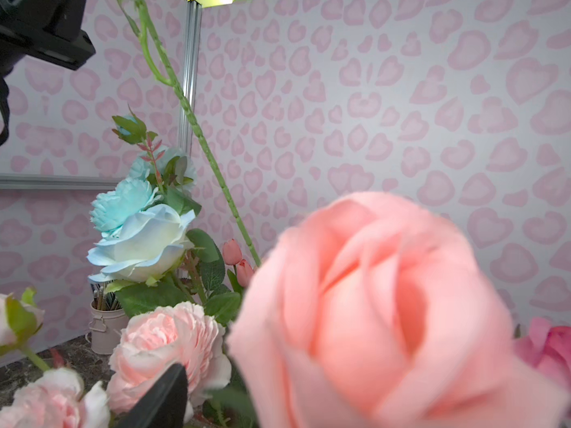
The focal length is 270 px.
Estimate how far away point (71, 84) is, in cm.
67.9
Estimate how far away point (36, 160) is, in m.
0.654
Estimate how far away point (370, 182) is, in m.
0.668
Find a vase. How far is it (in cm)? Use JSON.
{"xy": [110, 321], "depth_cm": 68.1}
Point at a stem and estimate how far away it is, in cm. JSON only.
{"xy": [25, 350], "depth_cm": 14.1}
